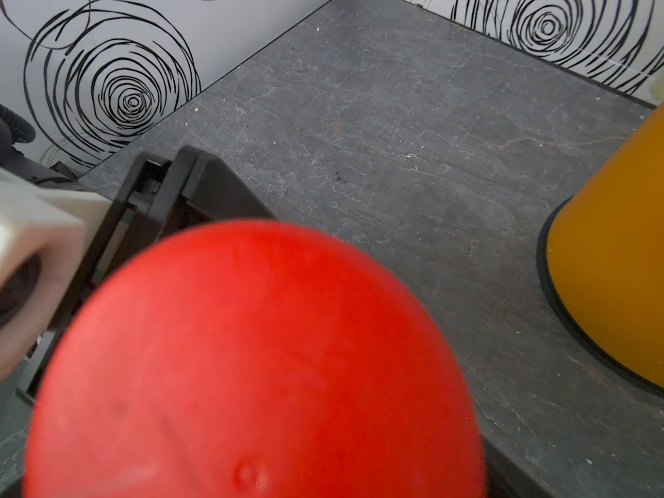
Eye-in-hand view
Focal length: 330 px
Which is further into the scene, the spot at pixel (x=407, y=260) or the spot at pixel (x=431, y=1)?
I think the spot at pixel (x=431, y=1).

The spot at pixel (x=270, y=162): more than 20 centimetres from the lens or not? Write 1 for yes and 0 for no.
1

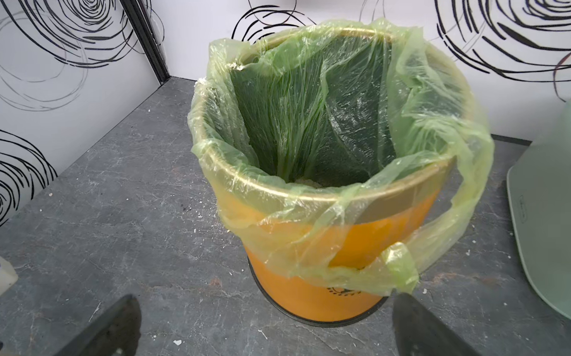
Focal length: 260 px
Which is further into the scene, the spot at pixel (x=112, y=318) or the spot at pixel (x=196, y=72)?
I think the spot at pixel (x=196, y=72).

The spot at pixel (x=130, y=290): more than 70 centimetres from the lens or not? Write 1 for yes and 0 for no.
0

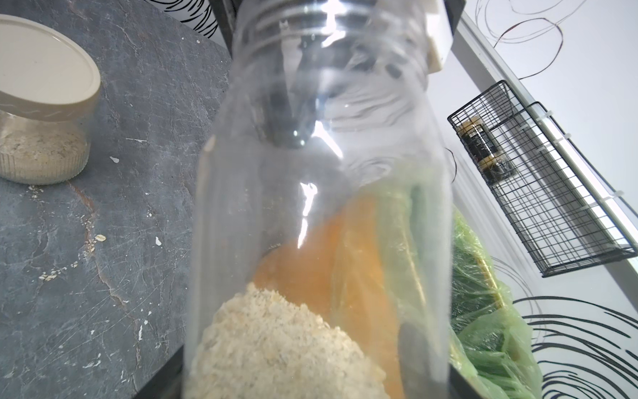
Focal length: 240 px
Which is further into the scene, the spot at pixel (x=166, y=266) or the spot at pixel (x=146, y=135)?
I think the spot at pixel (x=146, y=135).

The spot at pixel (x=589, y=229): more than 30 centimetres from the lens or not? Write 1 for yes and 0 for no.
1

